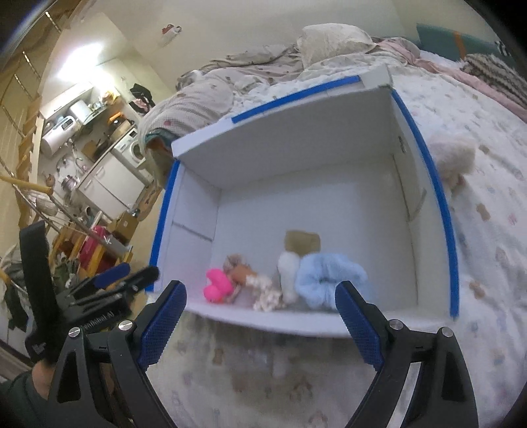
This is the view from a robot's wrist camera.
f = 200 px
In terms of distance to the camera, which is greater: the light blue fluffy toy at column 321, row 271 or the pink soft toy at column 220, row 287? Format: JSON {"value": "pink soft toy"}
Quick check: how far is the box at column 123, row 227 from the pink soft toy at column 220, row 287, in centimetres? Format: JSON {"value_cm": 210.0}
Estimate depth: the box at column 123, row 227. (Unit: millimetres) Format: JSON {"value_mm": 1811}
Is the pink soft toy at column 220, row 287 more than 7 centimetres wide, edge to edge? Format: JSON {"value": false}
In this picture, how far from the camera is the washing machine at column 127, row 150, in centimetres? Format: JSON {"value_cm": 225.1}
